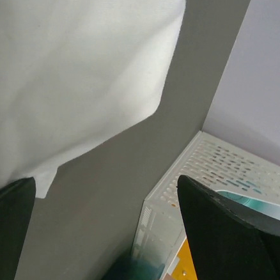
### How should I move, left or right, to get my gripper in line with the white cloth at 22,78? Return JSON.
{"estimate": "left"}

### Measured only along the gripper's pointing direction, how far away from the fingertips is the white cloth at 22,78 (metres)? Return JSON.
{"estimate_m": 0.011}

